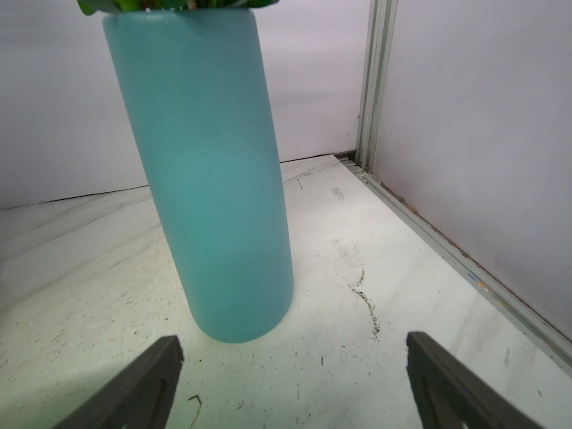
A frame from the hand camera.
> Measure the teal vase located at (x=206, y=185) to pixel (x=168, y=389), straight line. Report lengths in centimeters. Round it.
8 cm
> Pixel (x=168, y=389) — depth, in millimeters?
95 mm
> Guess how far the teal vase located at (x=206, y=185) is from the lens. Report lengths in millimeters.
128 mm
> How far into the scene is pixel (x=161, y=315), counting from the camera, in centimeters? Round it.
24 cm
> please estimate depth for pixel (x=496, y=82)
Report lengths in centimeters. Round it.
26 cm
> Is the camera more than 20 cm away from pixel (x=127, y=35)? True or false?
false
